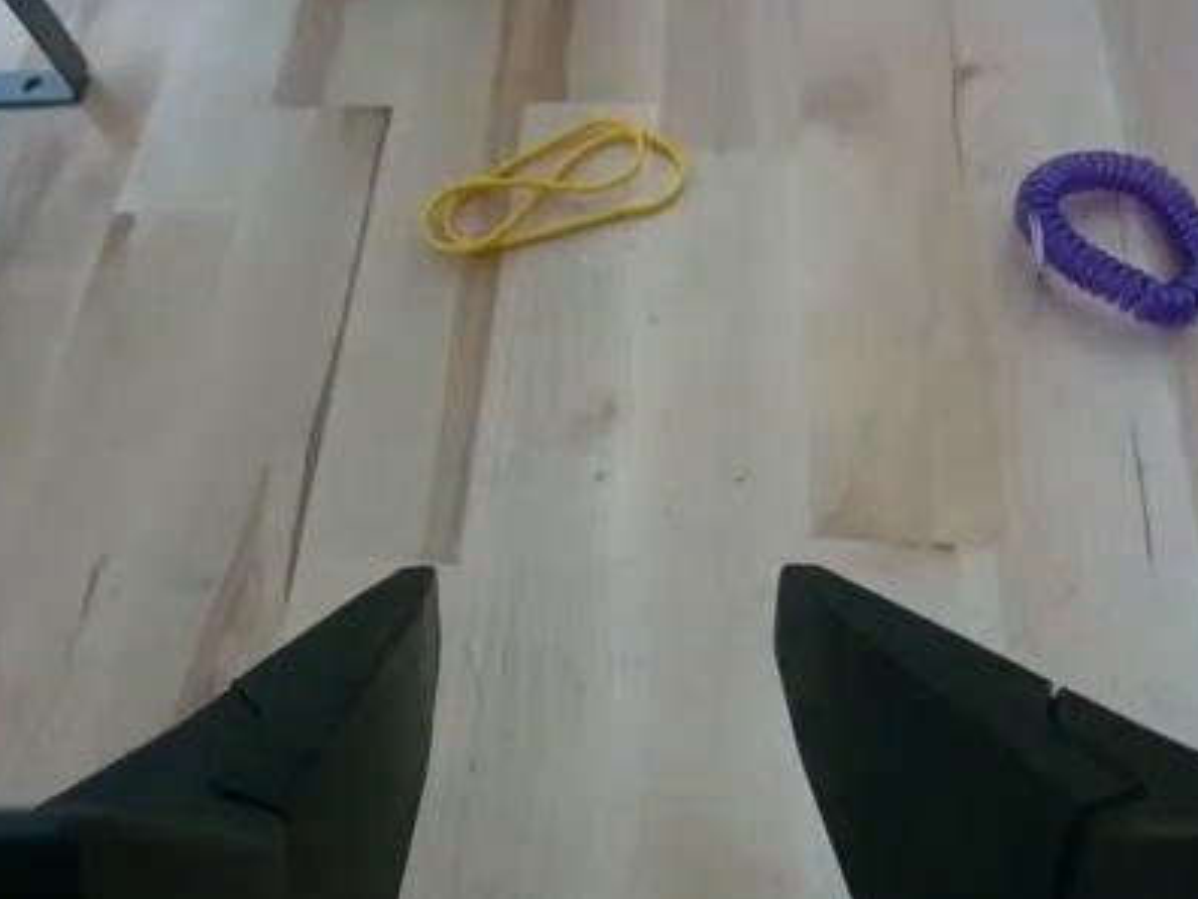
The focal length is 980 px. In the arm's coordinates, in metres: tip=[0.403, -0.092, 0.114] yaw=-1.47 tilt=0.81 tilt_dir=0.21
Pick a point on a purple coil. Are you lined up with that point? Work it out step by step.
Purple coil: at (1163, 301)
Spot straight below the gripper: (634, 760)
Error right in the image ≈ 0.137 m
Error up in the image ≈ 0.106 m
Image right, in the arm's axes = (cos(yaw), sin(yaw)) = (cos(-1.47), sin(-1.47)) = (0.101, -0.995)
Image up, in the arm's axes = (-sin(yaw), cos(yaw)) = (0.995, 0.101)
Move = error right * image right + error up * image up = 0.137 * (0.101, -0.995) + 0.106 * (0.995, 0.101) = (0.119, -0.126) m
New position = tip + move = (0.403, -0.092) + (0.119, -0.126) = (0.522, -0.218) m
Distance to move = sqrt(0.119^2 + (-0.126)^2) = 0.173 m
Lined up (within 0.02 m)? 0.173 >= 0.02, so no
